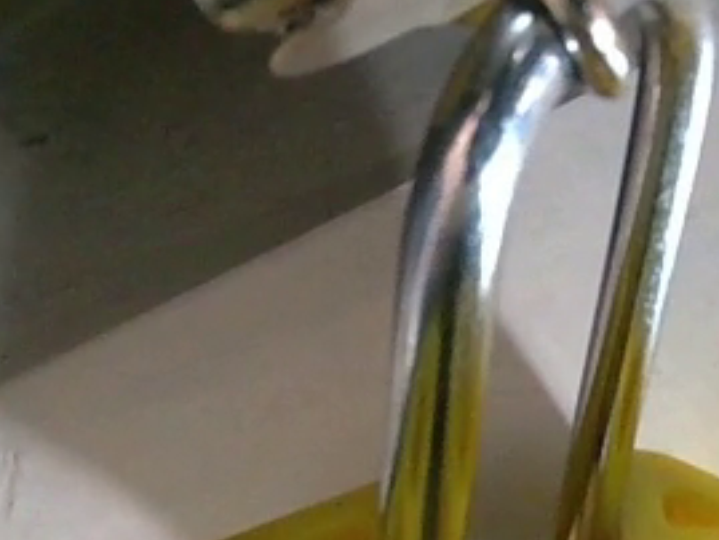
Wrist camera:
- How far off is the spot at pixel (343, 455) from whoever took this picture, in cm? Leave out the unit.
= 10.8
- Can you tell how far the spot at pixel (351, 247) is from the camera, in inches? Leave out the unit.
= 4.2
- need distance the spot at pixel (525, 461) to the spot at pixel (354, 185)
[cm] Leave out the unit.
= 3.1
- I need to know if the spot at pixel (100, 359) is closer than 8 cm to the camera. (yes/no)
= no
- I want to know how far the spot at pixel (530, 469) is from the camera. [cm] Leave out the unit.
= 10.1
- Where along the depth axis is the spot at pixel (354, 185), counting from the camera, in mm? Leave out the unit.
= 98
